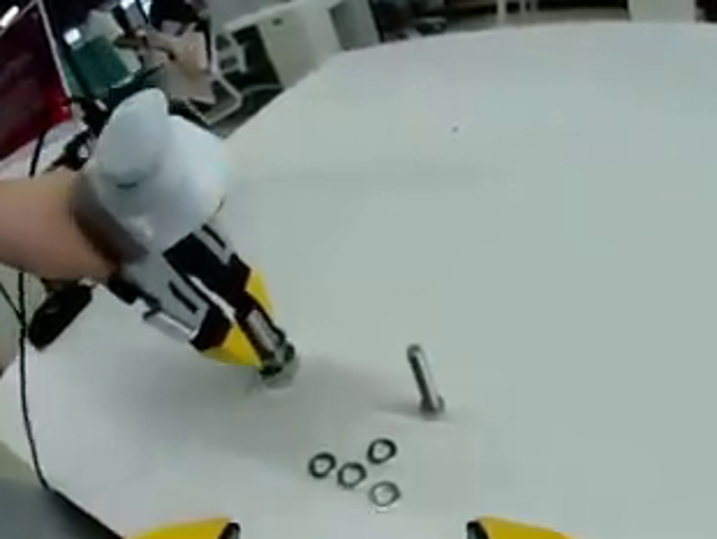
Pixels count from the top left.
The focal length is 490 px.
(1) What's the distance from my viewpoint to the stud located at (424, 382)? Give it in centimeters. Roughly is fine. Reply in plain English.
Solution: From the lens, the stud located at (424, 382) is about 29 cm away.
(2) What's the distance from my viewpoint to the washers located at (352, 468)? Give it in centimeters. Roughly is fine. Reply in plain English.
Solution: The washers located at (352, 468) lies at roughly 29 cm from the camera.
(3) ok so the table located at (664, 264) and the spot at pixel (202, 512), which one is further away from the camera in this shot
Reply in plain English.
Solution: Between the spot at pixel (202, 512) and the table located at (664, 264), the one that lies farther from the camera is the table located at (664, 264).
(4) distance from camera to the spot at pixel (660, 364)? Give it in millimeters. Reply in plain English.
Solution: The spot at pixel (660, 364) has a depth from the camera of 273 mm.
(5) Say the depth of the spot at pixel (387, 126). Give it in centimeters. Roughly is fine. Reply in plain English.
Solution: The spot at pixel (387, 126) sits 72 cm from the camera.
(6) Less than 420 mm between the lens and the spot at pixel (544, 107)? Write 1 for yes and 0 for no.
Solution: 0
